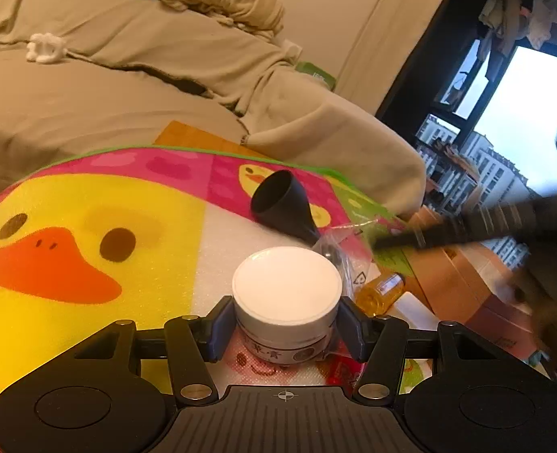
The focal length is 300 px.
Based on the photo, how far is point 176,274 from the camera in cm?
16.8

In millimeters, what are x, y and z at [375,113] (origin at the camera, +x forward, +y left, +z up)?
(794, -276, 324)

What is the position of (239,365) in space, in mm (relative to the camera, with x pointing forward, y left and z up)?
(139, 20, -69)

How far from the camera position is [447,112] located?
2.47 m

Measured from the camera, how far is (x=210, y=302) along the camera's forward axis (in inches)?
6.50

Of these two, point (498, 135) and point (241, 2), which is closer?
point (241, 2)

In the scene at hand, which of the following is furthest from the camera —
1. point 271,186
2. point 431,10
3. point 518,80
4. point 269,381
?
point 518,80

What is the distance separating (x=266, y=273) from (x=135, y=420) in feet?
0.31

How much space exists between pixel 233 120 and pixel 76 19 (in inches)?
26.75

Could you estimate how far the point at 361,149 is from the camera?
0.49 metres

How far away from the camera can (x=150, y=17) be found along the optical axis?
72.9 centimetres

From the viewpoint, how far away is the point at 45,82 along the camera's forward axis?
456mm

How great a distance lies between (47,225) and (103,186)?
6.1 centimetres

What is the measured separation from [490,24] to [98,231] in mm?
2147

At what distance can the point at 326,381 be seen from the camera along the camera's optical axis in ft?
0.51

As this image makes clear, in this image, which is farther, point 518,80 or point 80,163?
point 518,80

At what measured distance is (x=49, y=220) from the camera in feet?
0.51

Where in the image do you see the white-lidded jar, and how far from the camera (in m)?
(287, 306), 0.123 m
